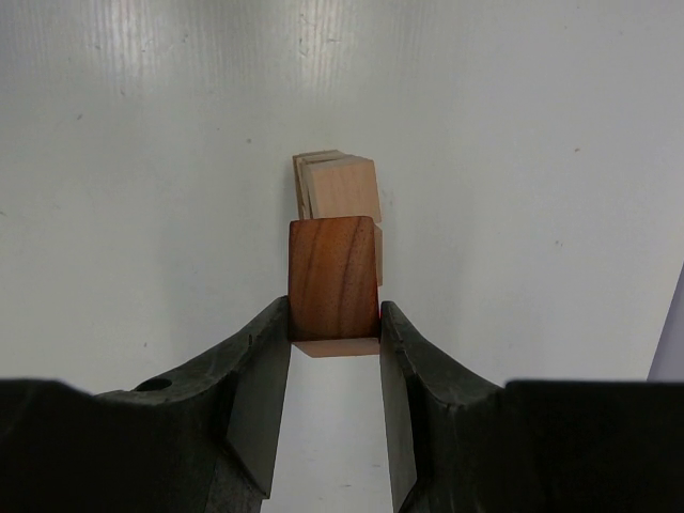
### I want to know how far the block at [331, 280] is from the camera. Measure in cm.
13.6 centimeters.

### Tell me how wide the block at [331, 280] is. Measure in cm.
2.8 centimeters.

### How long is the block at [331, 280], measured along its longest visible side? Measure in cm.
4.1 centimeters.

